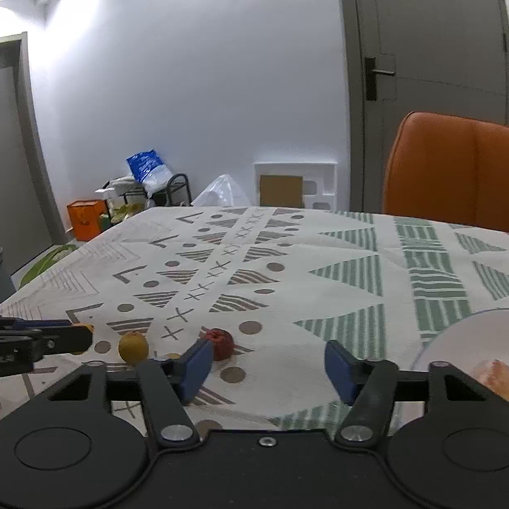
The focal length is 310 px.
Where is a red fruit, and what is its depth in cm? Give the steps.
Location: (220, 343)
Edge pixels: (213, 328), (228, 358)
Apparent size = √((228 - 213)² + (358 - 328)²) = 34 px
Actual size ≈ 2.5 cm
Distance = focal length × actual size / apparent size = 310 × 2.5 / 34 = 22.8 cm
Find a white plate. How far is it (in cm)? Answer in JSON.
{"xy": [476, 333], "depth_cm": 17.1}
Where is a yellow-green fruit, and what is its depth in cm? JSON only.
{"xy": [133, 346], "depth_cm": 21.3}
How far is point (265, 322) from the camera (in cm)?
25.0
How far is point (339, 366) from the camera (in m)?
0.105
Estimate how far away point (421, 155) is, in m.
0.542
